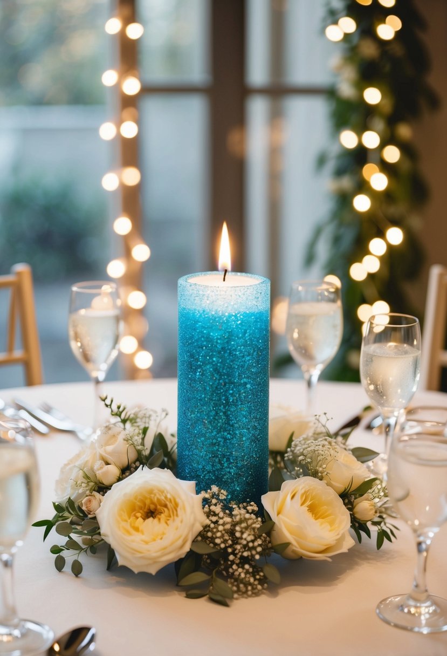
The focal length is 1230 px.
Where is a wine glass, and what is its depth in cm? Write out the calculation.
Pixel: (390, 367)
Edge pixels: (383, 472), (394, 312)
Apparent span = √((394 − 383)² + (472 − 312)²) = 160 px
Physical span ≈ 15.7 cm
Distance from the camera = focal length × physical span ÷ apparent span = 1230 × 15.7 ÷ 160 = 120.7 cm
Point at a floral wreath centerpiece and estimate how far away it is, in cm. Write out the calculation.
Pixel: (209, 520)
Edge pixels: (36, 523), (385, 507)
Apparent span = √((385 − 36)² + (523 − 507)²) = 349 px
Physical span ≈ 29.8 cm
Distance from the camera = focal length × physical span ÷ apparent span = 1230 × 29.8 ÷ 349 = 105.0 cm
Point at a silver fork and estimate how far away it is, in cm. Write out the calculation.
Pixel: (67, 422)
Edge pixels: (40, 403), (90, 437)
Apparent span = √((90 − 40)² + (437 − 403)²) = 60 px
Physical span ≈ 6.8 cm
Distance from the camera = focal length × physical span ÷ apparent span = 1230 × 6.8 ÷ 60 = 139.4 cm
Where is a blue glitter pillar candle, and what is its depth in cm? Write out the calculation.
Pixel: (224, 382)
Edge pixels: (222, 274), (230, 498)
Apparent span = √((230 − 222)² + (498 − 274)²) = 224 px
Physical span ≈ 19.5 cm
Distance from the camera = focal length × physical span ÷ apparent span = 1230 × 19.5 ÷ 224 = 107.1 cm
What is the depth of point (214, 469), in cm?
106.9
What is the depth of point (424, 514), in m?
0.965
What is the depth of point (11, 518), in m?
0.938
